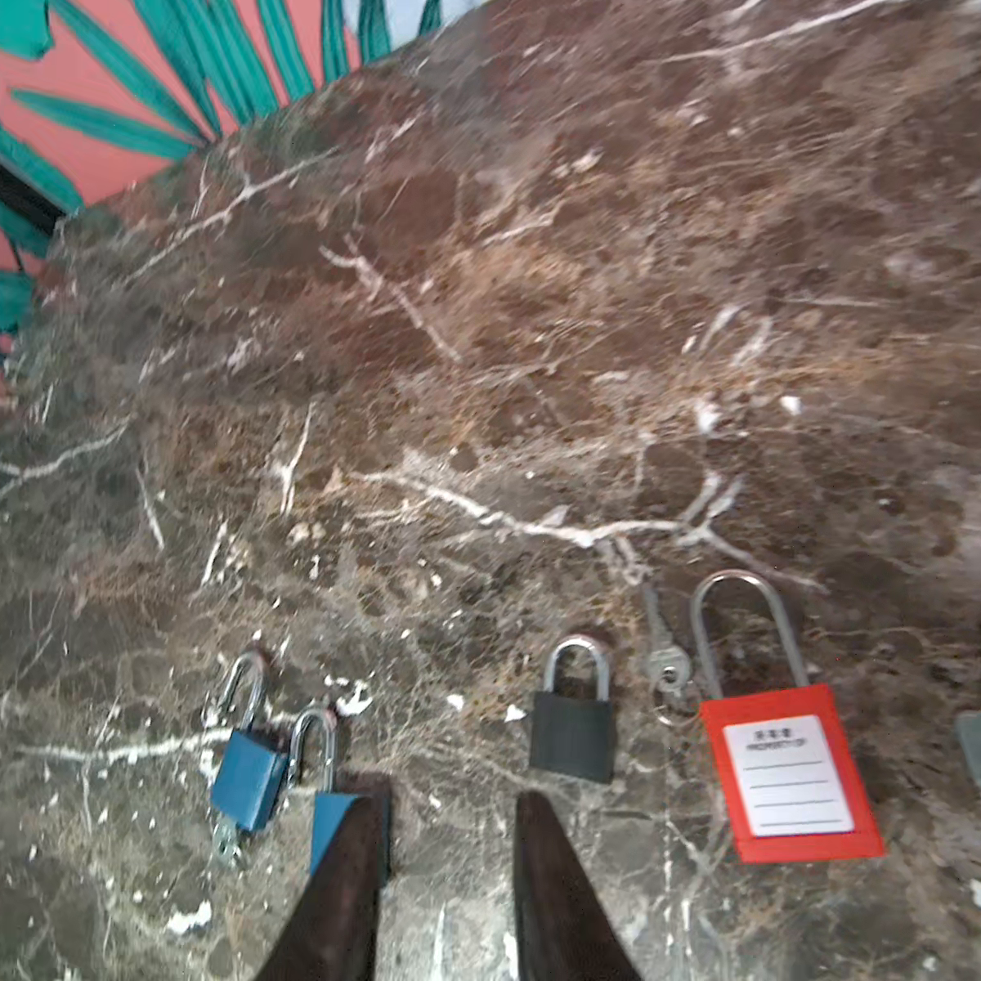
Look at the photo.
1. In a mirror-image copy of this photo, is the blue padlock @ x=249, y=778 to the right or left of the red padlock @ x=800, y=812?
Right.
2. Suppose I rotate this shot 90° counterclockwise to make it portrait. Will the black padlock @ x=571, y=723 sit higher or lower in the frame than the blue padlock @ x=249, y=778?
Higher.
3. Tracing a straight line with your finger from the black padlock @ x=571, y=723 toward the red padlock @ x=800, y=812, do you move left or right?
Right.
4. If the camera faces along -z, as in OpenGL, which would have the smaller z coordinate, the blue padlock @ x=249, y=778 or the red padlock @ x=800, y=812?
The blue padlock.
